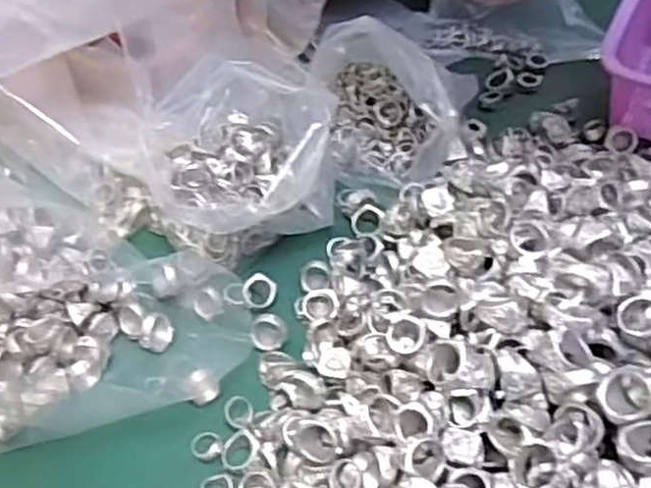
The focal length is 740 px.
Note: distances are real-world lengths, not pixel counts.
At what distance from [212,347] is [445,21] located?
489 millimetres

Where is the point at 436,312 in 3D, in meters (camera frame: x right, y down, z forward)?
(0.067, 0.043, 0.469)

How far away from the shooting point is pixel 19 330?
20.50 inches

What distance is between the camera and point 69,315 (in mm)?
534

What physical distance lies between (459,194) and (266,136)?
6.52 inches

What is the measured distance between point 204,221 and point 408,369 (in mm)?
195

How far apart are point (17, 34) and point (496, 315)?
46.0cm

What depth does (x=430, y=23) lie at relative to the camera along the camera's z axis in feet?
2.73

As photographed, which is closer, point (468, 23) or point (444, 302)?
point (444, 302)

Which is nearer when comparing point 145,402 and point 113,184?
point 145,402

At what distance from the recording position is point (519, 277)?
1.522 feet

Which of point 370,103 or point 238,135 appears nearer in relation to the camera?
point 238,135

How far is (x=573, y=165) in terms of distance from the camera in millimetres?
646

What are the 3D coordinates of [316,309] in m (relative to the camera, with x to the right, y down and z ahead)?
(-0.008, 0.050, 0.562)

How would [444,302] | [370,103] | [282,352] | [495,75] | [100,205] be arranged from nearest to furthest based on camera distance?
[444,302], [282,352], [100,205], [370,103], [495,75]

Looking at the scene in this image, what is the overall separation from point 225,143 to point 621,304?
0.995 feet

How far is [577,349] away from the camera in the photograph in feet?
1.39

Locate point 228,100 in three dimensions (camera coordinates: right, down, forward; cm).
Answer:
(-7.9, -11.4, 59.9)

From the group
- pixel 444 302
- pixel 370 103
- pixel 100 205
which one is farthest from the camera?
pixel 370 103

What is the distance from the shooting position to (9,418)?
47.6 cm

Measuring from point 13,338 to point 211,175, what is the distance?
0.626 feet

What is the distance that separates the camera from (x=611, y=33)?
742 millimetres

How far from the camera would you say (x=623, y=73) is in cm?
71.8
